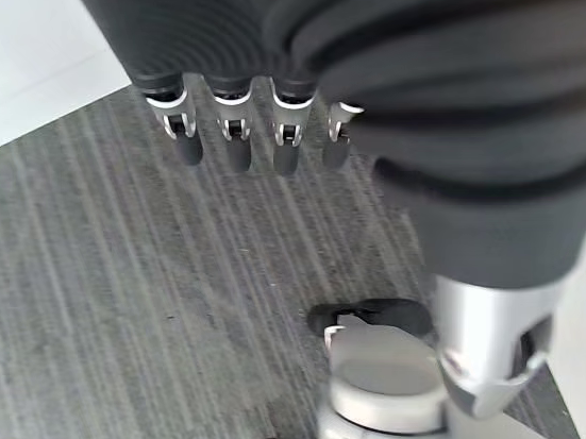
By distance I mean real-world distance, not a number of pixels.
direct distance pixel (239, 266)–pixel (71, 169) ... 38 cm
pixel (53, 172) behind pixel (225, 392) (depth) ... 10 cm
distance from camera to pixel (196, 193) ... 60 cm
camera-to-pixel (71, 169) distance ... 64 cm
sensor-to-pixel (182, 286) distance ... 58 cm
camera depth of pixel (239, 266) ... 57 cm
